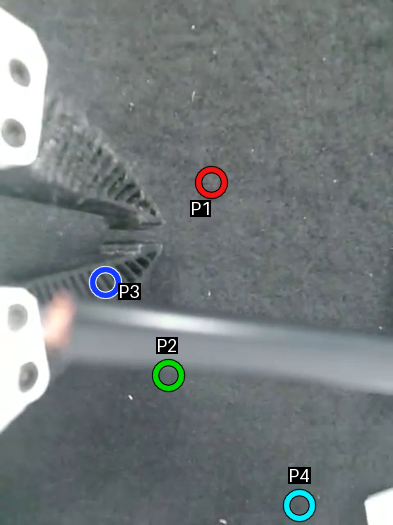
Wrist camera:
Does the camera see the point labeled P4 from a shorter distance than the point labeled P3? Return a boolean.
False
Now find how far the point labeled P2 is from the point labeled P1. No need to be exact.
Roughly 7 cm
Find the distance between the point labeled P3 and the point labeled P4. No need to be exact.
Roughly 11 cm
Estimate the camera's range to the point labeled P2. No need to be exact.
Roughly 13 cm
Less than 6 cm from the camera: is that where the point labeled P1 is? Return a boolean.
False
